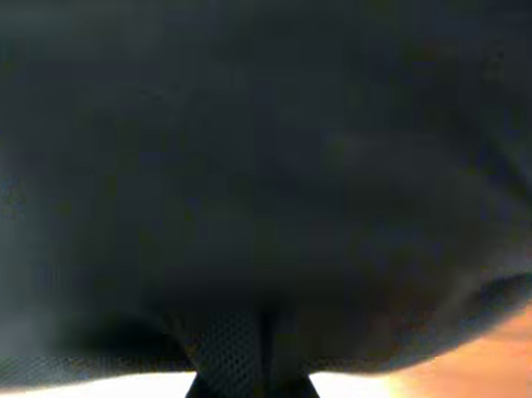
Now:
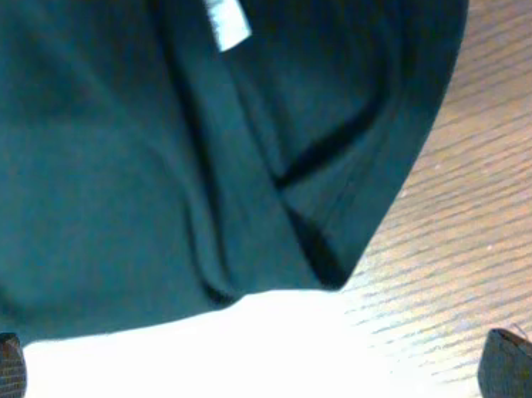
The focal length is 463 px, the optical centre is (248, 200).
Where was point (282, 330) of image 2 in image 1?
out of view
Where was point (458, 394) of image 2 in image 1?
out of view
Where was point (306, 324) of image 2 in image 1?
out of view
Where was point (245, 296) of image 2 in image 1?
out of view
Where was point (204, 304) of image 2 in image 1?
out of view
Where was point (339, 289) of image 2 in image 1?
out of view
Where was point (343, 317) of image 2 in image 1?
out of view
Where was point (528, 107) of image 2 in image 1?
out of view
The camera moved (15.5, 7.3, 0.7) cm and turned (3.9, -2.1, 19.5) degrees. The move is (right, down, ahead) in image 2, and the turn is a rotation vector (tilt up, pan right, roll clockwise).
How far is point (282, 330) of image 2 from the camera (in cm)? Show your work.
In image 1: out of view, so can't triangulate
Depth by eye ≈ 19.0 cm
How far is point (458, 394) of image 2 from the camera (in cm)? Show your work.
In image 1: out of view, so can't triangulate
Depth by eye ≈ 19.3 cm
